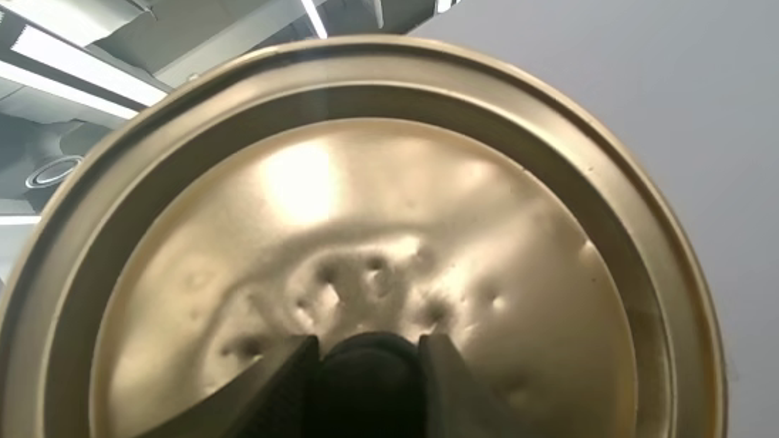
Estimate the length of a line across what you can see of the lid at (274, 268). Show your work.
Actual size: about 16.2 cm
Edges: (31, 247), (710, 307)
Size in pixels = sqrt((710 - 31)^2 + (307 - 247)^2) = 682 px
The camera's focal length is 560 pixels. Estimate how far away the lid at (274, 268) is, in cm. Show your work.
Distance from the camera = focal length * actual size / size in pixels = 560 * 16.2 / 682 = 13.3 cm
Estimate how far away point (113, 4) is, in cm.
220.1
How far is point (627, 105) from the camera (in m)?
0.406
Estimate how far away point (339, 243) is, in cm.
13.6
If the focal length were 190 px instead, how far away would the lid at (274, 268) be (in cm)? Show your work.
Distance from the camera = focal length * actual size / size in pixels = 190 * 16.2 / 682 = 4.5 cm
